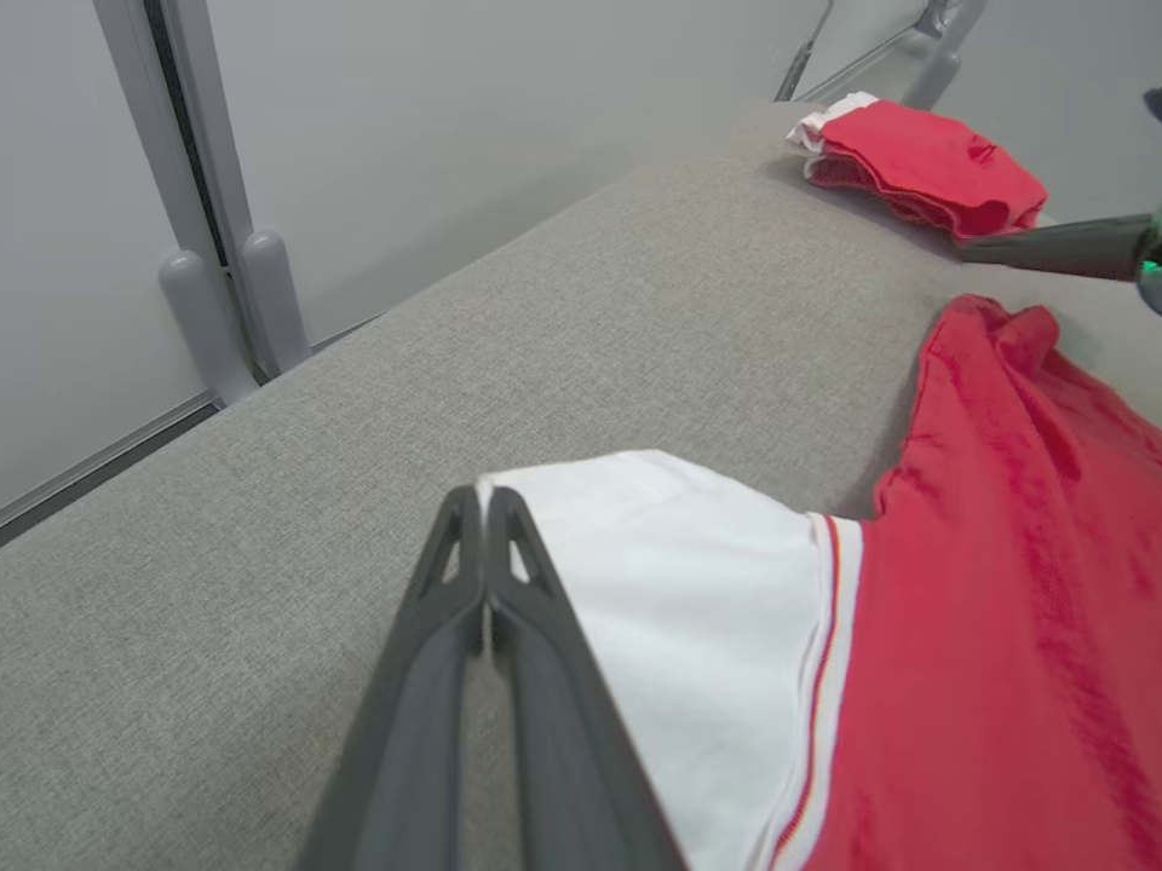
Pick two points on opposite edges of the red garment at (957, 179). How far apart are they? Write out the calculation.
Actual span ≈ 15.5 cm
Endpoints: (822, 132), (1040, 208)
Span in the image = √((1040 − 822)² + (208 − 132)²) = 231 px
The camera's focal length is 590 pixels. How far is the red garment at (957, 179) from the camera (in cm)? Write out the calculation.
Depth = focal length × actual span / span in the image = 590 × 15.5 / 231 = 39.6 cm
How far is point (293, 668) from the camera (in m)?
0.201
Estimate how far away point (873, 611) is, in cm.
21.7
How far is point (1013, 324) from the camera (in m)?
0.311
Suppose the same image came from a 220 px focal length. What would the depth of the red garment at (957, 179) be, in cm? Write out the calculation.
Depth = focal length × actual span / span in the image = 220 × 15.5 / 231 = 14.8 cm
